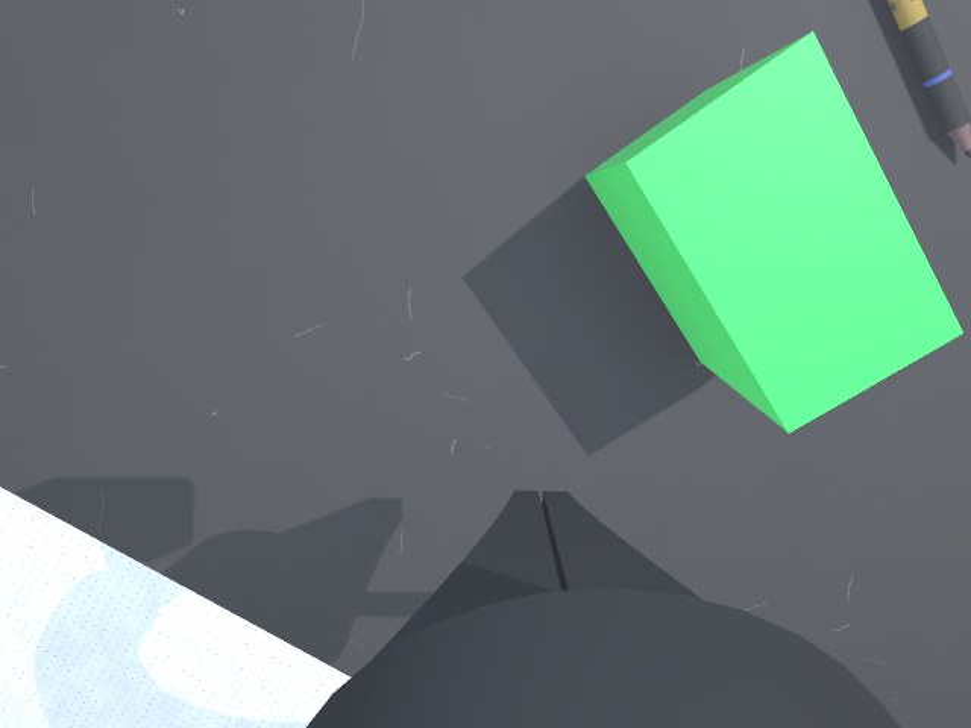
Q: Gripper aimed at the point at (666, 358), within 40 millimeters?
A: no
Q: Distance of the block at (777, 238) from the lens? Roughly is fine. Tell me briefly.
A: Roughly 138 millimeters from the viewpoint.
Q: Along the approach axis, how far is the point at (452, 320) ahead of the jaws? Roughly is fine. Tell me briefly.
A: About 87 millimeters, forward only.
